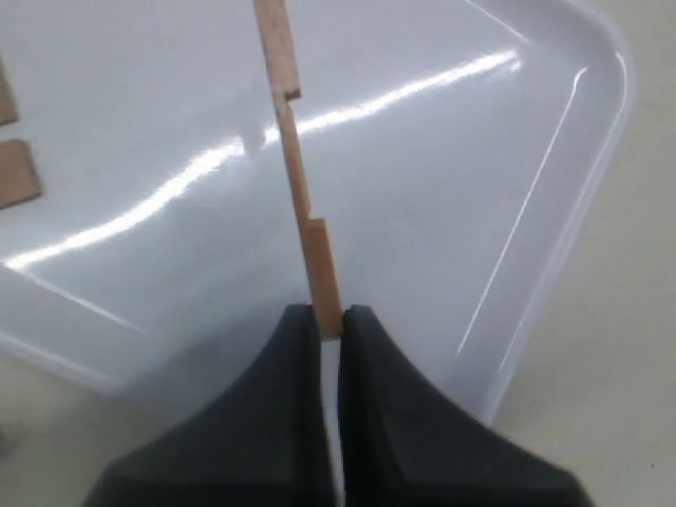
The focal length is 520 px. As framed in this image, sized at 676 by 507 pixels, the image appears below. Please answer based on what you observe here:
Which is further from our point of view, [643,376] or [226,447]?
[643,376]

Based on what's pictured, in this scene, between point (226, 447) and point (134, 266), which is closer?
point (226, 447)

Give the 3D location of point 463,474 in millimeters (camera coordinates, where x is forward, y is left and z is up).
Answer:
(55, -13, -26)

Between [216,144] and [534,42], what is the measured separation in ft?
0.406

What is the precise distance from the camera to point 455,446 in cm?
6.3

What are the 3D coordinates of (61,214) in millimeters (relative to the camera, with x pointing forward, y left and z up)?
(165, 86, 5)

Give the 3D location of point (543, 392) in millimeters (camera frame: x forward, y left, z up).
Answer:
(195, -77, -60)

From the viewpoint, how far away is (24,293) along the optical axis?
163mm

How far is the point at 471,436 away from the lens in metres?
0.066

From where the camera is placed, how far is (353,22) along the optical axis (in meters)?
0.184

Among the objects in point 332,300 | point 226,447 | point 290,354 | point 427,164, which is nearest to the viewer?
point 226,447

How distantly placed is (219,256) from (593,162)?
142mm

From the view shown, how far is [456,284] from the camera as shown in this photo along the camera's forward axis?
0.189 m

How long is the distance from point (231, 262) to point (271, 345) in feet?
0.271

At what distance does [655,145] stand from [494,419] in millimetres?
123

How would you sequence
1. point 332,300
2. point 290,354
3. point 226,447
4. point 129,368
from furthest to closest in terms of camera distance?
point 129,368 > point 332,300 > point 290,354 > point 226,447

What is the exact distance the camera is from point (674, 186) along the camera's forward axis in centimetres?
20.7

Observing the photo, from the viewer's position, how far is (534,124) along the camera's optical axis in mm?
195

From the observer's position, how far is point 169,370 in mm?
170

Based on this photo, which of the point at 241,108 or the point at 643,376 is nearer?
the point at 241,108

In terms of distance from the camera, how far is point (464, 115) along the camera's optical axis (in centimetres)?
19.1

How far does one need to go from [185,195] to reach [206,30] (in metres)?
0.056
